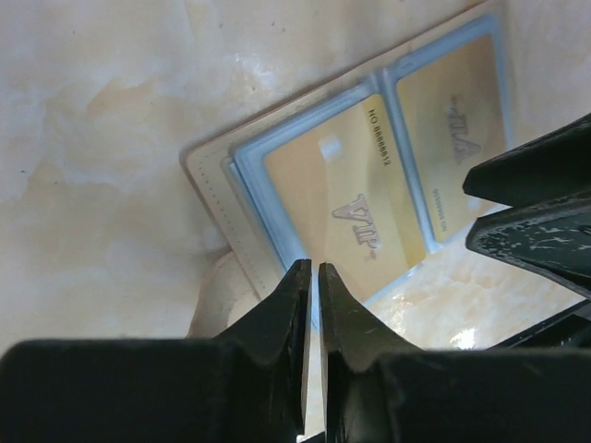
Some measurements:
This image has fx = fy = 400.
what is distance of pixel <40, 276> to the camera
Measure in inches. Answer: The depth is 5.1in.
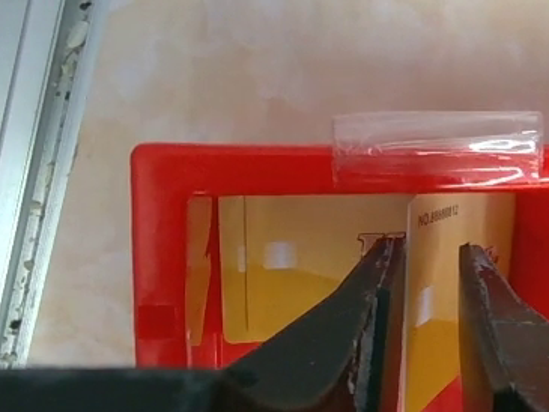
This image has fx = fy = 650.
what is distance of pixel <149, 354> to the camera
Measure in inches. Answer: The depth is 5.5in.
